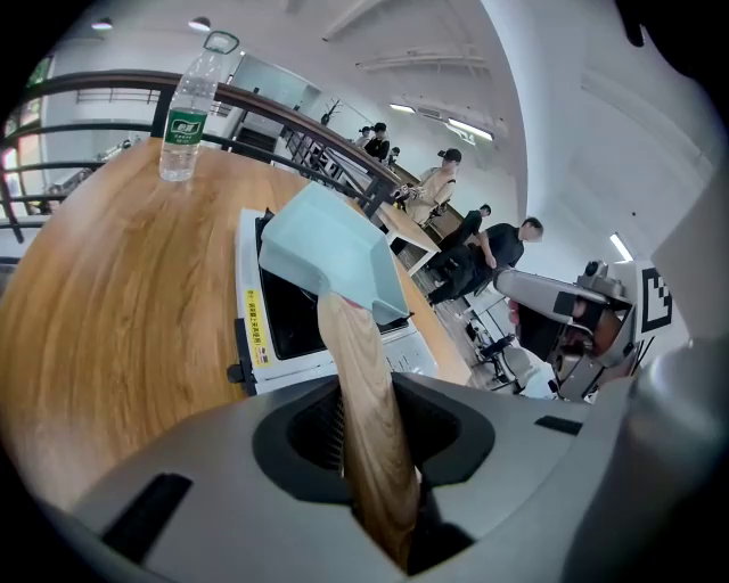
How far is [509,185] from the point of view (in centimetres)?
290.4

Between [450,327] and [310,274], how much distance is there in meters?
2.858

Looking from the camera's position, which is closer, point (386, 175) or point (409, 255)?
point (386, 175)

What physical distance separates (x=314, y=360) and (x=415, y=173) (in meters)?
5.422

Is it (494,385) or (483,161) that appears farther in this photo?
(483,161)

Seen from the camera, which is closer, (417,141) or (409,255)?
(409,255)

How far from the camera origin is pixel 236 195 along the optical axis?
341 millimetres

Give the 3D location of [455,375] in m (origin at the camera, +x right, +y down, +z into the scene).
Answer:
(0.255, 0.243, 0.427)

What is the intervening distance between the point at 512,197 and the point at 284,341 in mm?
4911

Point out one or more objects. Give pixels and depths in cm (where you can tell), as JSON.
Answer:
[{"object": "pan", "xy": [332, 246], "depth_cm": 23.1}, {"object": "handle", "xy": [368, 409]}, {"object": "stove", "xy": [273, 336], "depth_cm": 14.5}]

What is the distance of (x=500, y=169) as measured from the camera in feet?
9.692

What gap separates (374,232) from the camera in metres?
0.295

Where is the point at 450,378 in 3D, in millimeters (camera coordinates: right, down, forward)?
(230, 240, 406)

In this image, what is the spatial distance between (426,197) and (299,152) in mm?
2551

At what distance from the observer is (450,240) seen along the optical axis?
10.113 ft

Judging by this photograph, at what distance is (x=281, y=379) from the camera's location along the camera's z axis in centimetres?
12.6

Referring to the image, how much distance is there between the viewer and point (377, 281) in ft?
0.811

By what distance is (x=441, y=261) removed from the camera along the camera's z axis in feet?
11.091
